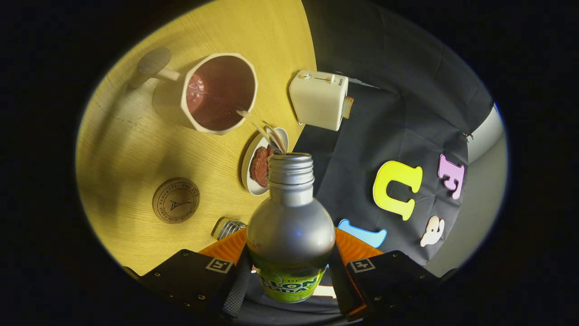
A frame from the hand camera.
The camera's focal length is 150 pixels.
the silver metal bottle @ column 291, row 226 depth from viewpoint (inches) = 3.2
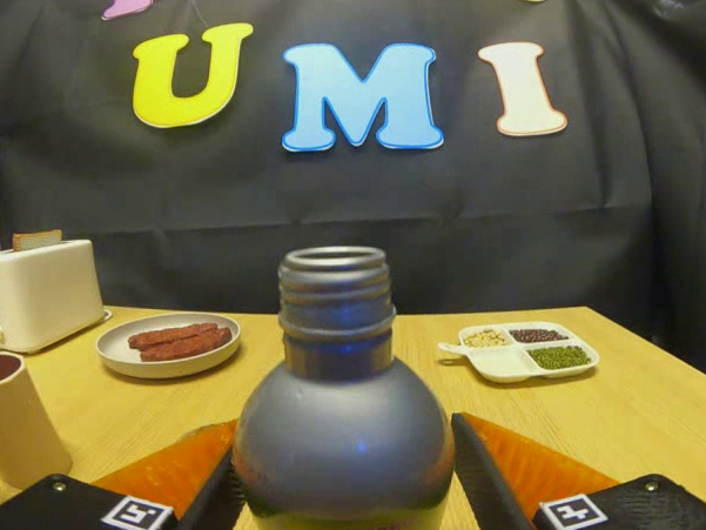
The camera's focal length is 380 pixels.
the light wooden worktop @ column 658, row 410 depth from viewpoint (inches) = 9.7
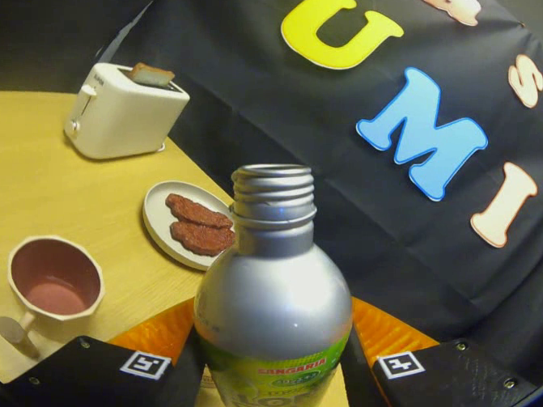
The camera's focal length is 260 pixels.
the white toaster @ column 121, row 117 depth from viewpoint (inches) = 14.9
